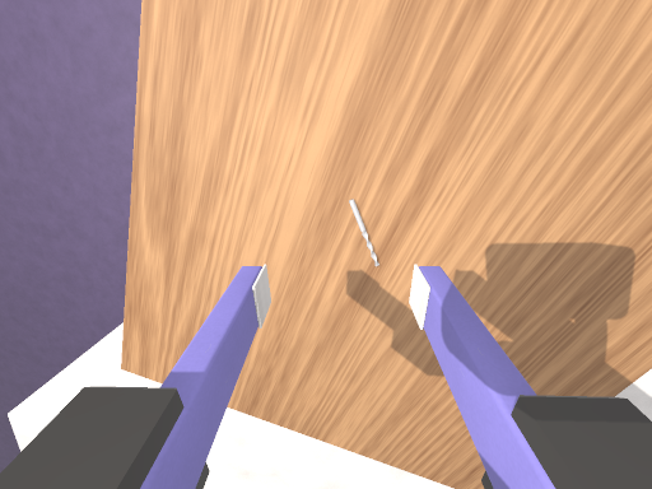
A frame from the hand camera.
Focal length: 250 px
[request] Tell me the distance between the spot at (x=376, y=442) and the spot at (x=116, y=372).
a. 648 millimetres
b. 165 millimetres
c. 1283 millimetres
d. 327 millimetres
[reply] c. 1283 millimetres
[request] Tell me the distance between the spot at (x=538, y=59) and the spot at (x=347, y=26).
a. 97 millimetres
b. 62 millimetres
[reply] a. 97 millimetres
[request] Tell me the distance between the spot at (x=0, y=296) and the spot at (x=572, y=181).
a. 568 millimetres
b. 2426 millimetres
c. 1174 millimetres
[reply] b. 2426 millimetres
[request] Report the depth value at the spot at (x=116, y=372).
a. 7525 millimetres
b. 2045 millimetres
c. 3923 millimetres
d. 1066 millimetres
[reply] d. 1066 millimetres
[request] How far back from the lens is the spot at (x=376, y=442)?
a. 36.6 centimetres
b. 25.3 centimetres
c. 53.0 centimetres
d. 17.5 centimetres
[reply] b. 25.3 centimetres
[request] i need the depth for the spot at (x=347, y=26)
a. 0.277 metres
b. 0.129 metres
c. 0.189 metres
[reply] b. 0.129 metres
